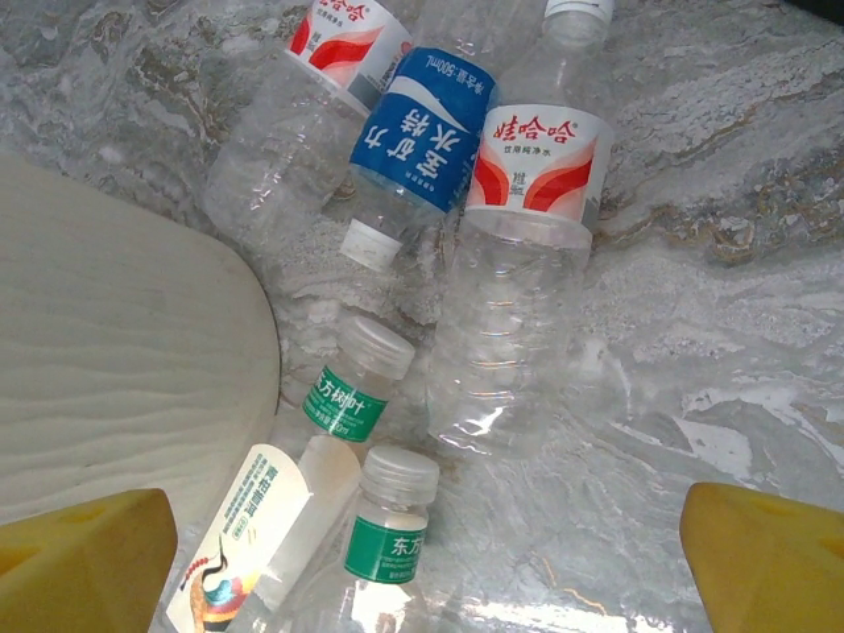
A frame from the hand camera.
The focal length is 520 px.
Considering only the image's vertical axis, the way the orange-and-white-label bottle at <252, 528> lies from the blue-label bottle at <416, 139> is down.
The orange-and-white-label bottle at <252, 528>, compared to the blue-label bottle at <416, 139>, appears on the left side in the image.
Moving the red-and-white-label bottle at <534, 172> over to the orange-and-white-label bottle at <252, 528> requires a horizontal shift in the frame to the left.
